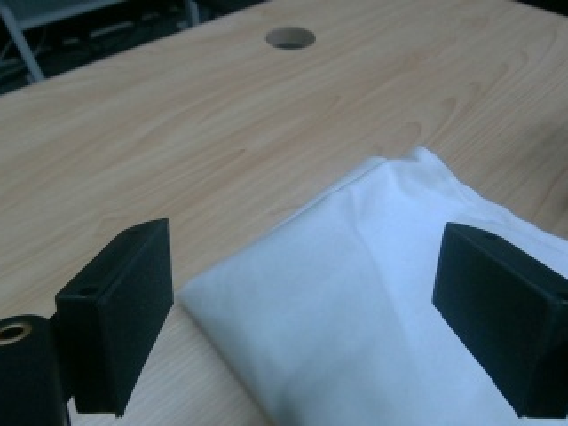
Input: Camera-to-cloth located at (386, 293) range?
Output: 165 millimeters
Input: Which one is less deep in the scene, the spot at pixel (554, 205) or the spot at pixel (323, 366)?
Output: the spot at pixel (323, 366)
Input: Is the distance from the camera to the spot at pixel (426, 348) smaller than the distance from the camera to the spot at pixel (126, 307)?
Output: no
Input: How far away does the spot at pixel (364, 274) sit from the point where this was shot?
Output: 166 millimeters
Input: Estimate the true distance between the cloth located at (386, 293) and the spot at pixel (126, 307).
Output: 119 millimeters
